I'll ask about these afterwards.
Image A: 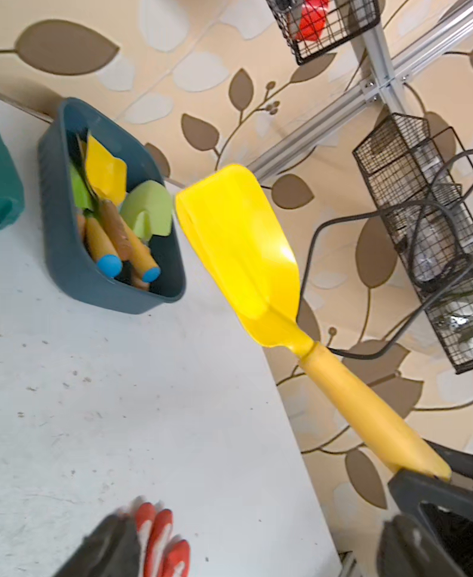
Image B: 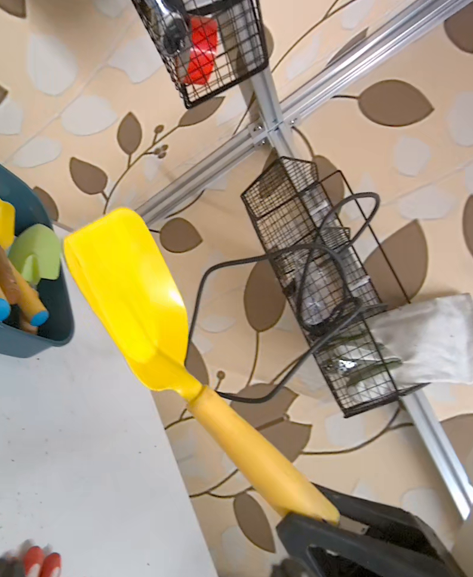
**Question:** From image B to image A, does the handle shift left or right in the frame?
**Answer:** Right

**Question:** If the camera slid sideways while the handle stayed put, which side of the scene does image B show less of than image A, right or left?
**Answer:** Left

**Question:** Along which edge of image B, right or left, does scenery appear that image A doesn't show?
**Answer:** Right

